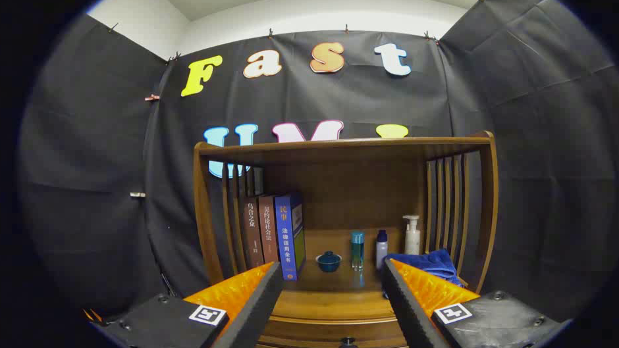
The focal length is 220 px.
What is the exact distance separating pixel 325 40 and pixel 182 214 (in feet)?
4.929

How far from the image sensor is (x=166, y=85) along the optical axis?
44.63 inches

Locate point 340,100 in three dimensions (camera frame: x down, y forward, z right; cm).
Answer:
(-45.0, 107.4, 15.8)

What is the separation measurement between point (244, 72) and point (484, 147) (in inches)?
51.19

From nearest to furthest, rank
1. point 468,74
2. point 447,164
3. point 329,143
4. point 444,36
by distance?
point 329,143 → point 447,164 → point 468,74 → point 444,36

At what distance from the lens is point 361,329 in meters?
0.291

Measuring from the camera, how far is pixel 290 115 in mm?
1096

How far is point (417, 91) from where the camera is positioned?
1033 millimetres

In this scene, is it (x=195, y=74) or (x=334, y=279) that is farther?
(x=195, y=74)

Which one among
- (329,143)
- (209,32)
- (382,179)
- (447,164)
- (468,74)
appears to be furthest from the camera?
(209,32)

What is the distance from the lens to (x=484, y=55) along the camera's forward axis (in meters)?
0.688

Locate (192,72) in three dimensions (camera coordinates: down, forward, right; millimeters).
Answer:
(-782, 1155, -822)

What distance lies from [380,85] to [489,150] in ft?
3.081

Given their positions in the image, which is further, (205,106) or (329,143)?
(205,106)

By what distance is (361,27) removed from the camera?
3.885 ft

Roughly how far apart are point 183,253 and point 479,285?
1407 millimetres

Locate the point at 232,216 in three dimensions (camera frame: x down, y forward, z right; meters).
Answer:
(0.113, 0.474, -0.183)

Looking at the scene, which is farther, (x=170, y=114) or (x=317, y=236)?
(x=170, y=114)

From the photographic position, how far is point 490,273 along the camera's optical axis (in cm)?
64.0

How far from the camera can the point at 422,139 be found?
30.5 centimetres

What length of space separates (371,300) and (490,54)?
135.7 centimetres

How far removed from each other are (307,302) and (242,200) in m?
0.324

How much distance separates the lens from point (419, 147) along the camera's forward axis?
0.334 m
